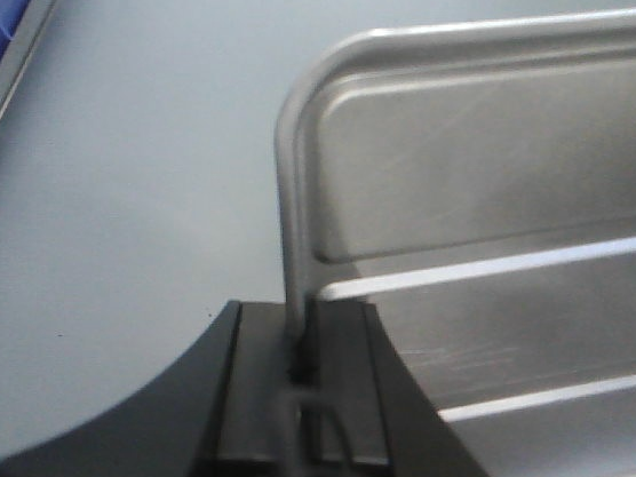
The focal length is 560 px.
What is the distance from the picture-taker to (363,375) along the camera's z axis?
0.09 m

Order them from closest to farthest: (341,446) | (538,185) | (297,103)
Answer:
(341,446) < (297,103) < (538,185)

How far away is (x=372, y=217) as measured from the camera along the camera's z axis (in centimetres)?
13.3

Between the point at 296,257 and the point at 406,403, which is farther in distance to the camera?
the point at 296,257

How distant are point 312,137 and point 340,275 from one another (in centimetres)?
3.5

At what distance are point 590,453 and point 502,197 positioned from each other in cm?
13.1

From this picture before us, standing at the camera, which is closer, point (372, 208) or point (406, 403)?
point (406, 403)

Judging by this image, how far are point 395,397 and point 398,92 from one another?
6.3 centimetres

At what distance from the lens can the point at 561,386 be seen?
0.18 meters

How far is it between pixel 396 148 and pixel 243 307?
0.05 metres

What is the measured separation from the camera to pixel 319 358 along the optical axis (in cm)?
9.5

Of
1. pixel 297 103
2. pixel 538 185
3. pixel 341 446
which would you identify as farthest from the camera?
pixel 538 185

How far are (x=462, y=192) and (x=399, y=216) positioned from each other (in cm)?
1.7

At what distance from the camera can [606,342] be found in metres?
0.18

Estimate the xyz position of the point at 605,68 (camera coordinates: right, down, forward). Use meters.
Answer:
(0.064, -0.038, 0.129)

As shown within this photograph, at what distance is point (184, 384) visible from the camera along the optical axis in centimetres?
8.5

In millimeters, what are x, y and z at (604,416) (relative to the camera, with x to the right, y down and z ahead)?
(95, 59, 196)

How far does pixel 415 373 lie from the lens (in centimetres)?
16.7

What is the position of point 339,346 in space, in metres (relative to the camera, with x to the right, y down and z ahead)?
(0.004, 0.019, 0.099)

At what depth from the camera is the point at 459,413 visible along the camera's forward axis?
0.557 feet

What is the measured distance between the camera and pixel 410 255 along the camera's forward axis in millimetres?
144
